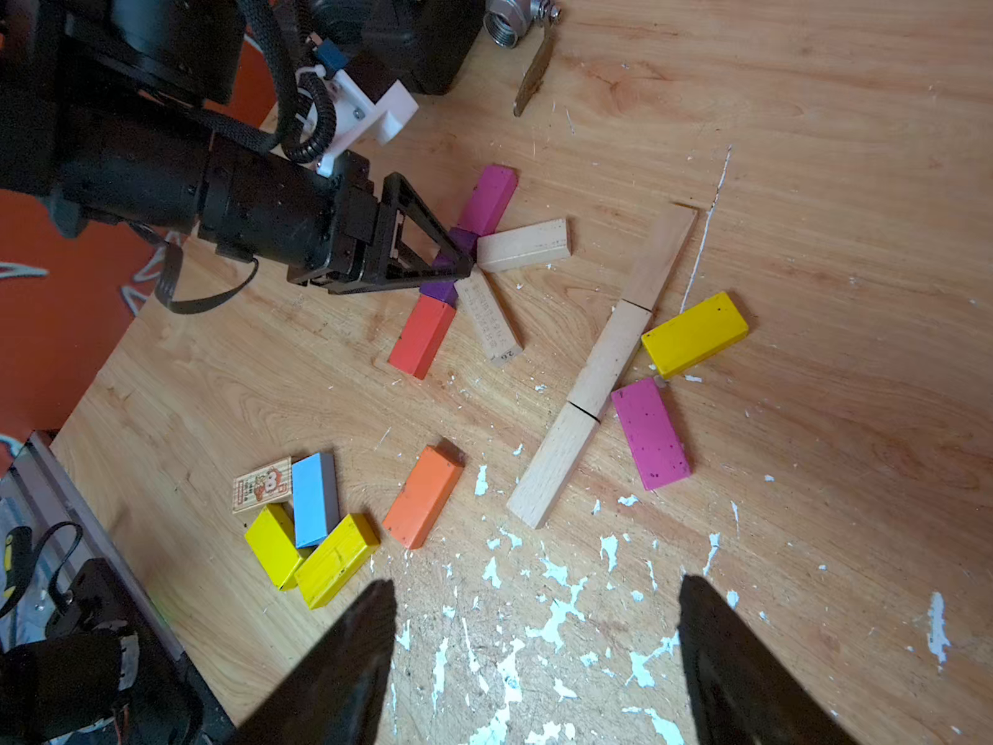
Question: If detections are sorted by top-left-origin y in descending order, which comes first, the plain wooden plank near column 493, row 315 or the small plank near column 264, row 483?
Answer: The small plank

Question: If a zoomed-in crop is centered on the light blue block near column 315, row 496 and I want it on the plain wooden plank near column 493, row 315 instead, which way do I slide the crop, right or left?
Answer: Right

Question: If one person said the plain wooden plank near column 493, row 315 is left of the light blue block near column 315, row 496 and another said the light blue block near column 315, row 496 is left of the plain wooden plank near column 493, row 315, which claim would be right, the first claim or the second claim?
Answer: The second claim

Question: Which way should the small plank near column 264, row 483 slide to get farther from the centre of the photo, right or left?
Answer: Left

